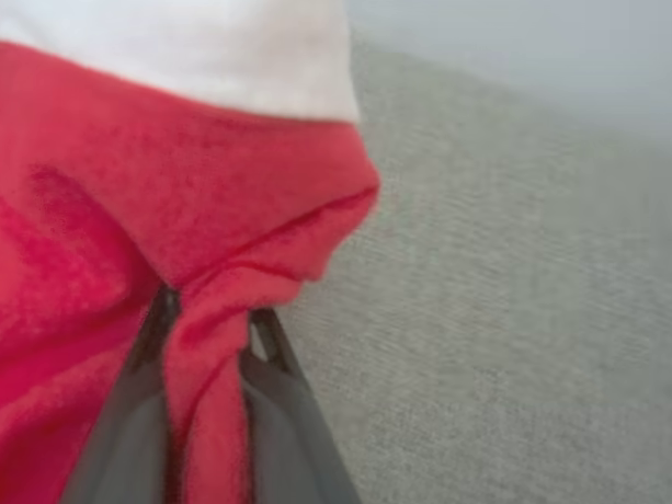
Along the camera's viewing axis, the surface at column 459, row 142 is 0.218 meters out.
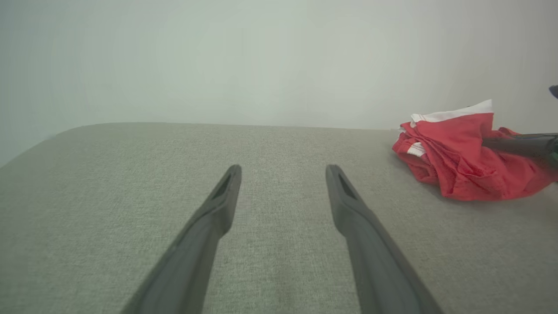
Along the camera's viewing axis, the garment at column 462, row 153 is 0.243 meters out.
